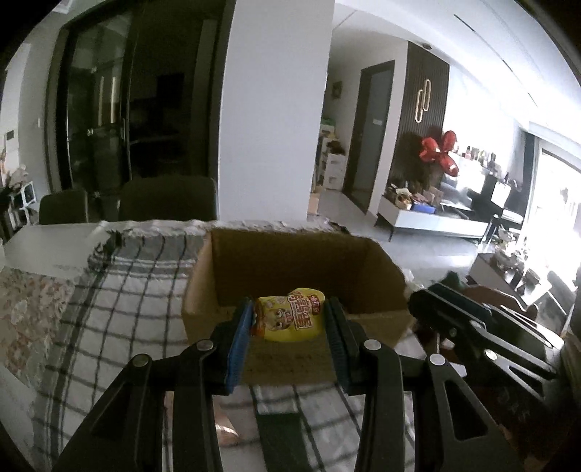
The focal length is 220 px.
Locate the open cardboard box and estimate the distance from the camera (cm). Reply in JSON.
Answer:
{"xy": [291, 269], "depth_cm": 31.9}

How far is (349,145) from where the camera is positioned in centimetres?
316.6

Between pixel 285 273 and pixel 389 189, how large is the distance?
231.0cm

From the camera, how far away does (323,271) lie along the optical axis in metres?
0.327

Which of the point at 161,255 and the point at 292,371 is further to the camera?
the point at 161,255

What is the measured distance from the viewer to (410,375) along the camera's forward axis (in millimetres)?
66

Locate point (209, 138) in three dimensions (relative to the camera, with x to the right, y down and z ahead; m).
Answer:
(-0.461, -0.635, 1.147)

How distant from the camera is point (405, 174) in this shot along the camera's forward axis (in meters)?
2.219

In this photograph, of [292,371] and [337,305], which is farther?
[292,371]

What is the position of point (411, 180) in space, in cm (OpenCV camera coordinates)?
(145.7, -78.0, 225.5)

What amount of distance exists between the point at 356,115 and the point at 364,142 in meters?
0.467

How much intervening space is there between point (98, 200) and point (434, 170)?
3.320 metres

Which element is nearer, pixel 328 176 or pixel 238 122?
pixel 238 122

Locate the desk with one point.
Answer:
(47,243)

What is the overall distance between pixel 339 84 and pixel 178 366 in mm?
4475

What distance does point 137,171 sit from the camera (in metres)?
1.280

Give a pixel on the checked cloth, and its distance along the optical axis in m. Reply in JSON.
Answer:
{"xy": [120, 291], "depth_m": 0.343}

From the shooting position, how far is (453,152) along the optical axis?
2.032 metres

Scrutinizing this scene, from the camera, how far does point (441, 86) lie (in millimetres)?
1609

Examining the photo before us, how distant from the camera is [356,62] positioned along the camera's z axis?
8.196 ft

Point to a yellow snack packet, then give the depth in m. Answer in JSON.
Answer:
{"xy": [289, 318], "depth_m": 0.116}
